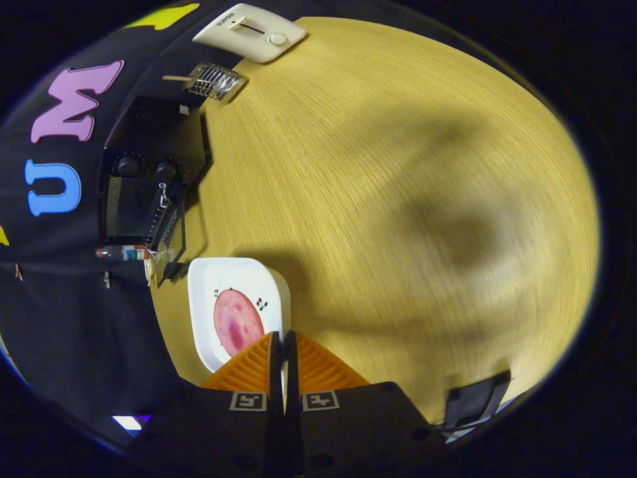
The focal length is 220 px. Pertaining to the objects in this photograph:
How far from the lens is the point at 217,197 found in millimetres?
301

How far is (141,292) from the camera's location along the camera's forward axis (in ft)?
2.596

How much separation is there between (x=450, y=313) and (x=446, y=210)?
0.078 metres

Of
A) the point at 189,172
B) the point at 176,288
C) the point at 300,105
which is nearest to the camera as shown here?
the point at 300,105

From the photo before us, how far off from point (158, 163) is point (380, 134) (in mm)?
306

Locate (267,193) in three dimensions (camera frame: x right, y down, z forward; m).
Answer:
(-0.054, -0.058, 0.228)

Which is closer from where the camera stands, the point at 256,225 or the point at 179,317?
the point at 256,225

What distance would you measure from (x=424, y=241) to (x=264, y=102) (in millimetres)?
276

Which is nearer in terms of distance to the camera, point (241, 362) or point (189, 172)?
point (241, 362)

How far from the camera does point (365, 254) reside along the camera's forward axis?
163mm

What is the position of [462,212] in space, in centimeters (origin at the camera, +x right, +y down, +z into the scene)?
(9.5, -2.1, 11.9)

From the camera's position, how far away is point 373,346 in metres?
0.156

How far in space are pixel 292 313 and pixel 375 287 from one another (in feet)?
0.322

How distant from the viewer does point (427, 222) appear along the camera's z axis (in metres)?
0.134

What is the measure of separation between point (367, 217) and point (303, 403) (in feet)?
0.466

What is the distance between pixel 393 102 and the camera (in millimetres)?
138

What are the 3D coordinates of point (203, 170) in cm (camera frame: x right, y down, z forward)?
(-20.4, -14.8, 33.8)

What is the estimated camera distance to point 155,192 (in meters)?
0.323

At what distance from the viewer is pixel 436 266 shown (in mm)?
130

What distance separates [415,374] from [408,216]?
0.467 ft

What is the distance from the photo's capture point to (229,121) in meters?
0.290

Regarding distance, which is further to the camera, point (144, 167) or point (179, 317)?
point (179, 317)

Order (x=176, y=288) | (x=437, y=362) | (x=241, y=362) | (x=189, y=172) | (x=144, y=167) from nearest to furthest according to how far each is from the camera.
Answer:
1. (x=241, y=362)
2. (x=437, y=362)
3. (x=144, y=167)
4. (x=189, y=172)
5. (x=176, y=288)
